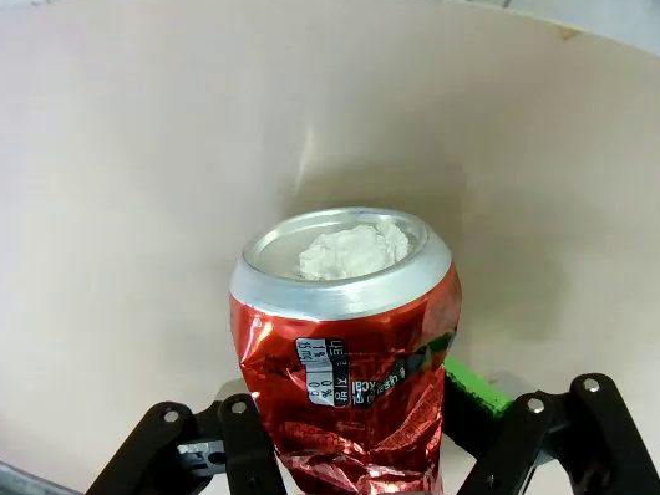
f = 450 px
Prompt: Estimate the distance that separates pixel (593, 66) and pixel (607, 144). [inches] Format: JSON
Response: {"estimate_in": 0.9}

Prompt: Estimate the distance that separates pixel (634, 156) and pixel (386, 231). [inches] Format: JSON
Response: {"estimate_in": 3.1}

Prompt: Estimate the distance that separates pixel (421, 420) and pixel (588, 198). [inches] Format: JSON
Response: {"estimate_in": 3.2}

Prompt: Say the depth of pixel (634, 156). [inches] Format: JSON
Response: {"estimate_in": 4.4}

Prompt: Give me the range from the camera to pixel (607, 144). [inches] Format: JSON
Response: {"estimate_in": 4.3}

